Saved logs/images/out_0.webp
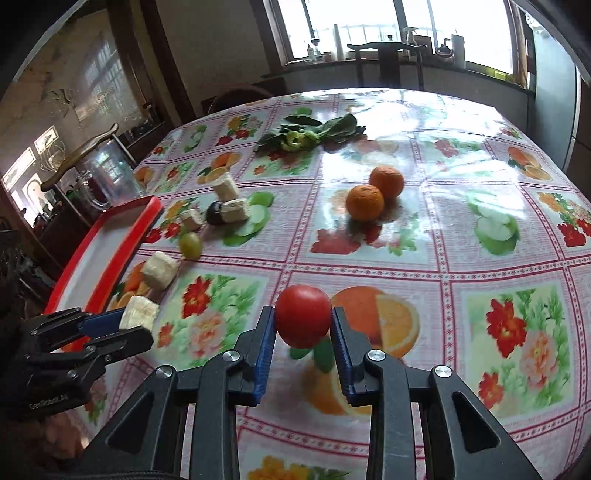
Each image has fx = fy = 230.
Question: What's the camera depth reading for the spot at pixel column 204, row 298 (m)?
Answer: It's roughly 0.18 meters from the lens.

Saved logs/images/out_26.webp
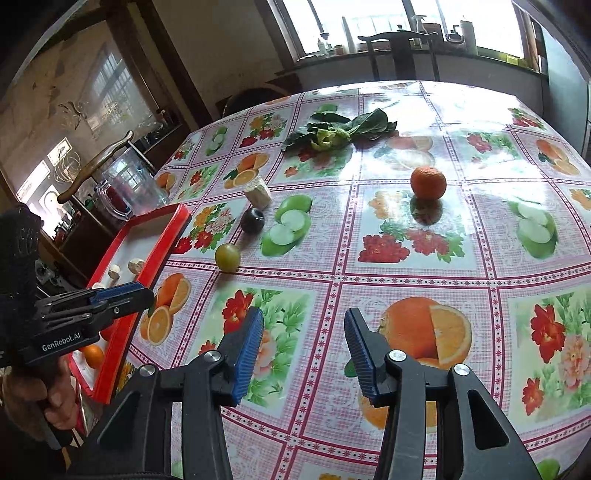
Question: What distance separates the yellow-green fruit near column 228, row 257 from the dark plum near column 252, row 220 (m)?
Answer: Approximately 0.05 meters.

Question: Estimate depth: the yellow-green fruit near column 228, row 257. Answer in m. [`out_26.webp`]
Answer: It's roughly 0.20 meters from the lens.

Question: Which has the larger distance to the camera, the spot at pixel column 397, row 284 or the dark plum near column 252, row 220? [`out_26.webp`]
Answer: The dark plum near column 252, row 220, it's more distant.

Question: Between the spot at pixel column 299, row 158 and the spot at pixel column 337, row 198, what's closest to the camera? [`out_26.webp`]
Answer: That would be the spot at pixel column 337, row 198.

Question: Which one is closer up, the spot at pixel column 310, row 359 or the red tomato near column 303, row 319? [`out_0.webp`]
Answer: The red tomato near column 303, row 319 is in front.

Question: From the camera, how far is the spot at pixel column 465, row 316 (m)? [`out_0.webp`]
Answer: That's 0.12 meters.

